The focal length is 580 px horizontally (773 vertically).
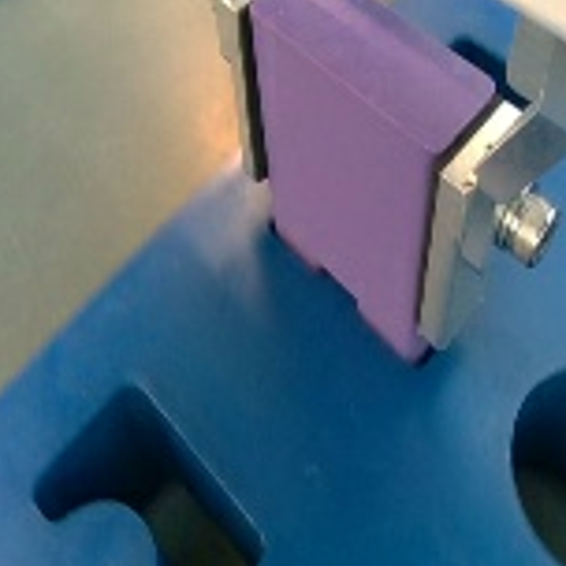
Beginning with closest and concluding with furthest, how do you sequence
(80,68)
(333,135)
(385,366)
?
(333,135), (385,366), (80,68)

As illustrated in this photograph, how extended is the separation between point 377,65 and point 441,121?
17 millimetres

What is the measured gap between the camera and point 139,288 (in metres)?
0.17

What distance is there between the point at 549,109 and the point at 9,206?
22.2cm

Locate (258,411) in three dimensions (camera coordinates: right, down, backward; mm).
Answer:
(-6, 24, -144)

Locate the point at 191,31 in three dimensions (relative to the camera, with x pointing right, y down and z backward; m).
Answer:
(-0.044, -0.092, -0.295)

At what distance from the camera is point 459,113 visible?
107 mm

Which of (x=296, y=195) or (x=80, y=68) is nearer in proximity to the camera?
(x=296, y=195)

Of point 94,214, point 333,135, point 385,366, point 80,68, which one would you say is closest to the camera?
point 333,135

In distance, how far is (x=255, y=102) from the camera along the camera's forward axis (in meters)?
0.14

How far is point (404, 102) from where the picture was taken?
0.360 feet

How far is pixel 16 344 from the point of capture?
0.22m

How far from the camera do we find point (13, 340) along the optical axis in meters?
0.22

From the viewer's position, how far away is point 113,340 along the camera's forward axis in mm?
157

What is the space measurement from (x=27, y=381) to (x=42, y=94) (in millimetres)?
159

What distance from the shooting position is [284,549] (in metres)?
0.13

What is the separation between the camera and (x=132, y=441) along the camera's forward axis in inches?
6.46

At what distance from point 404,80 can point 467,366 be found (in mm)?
61

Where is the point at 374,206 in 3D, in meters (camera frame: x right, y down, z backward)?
(0.020, -0.012, -0.124)

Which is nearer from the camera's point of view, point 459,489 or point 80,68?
point 459,489

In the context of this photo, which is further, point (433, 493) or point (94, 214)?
point (94, 214)

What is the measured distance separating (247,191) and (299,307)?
0.04 meters
